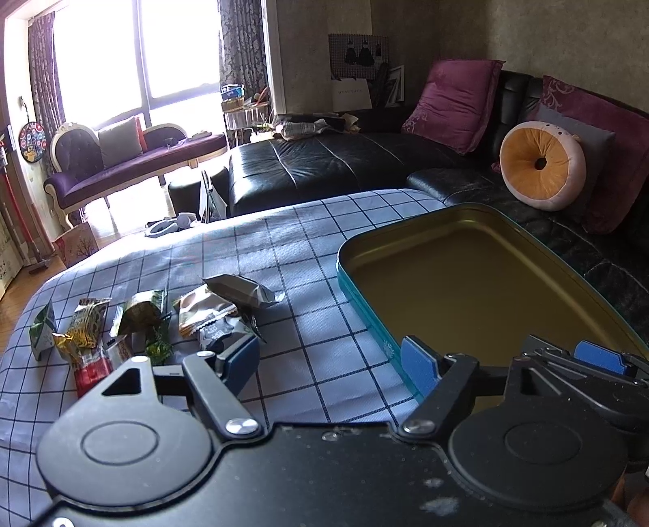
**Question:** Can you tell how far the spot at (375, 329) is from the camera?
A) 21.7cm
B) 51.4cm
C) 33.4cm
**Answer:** A

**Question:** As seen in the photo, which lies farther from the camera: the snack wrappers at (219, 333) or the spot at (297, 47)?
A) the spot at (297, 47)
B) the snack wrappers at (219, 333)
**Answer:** A

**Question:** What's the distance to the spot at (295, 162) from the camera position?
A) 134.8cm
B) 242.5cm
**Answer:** A

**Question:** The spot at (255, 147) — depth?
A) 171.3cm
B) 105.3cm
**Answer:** A

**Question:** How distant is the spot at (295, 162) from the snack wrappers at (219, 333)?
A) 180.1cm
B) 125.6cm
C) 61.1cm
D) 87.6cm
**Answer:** B

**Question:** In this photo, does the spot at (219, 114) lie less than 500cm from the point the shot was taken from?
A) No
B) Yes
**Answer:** B

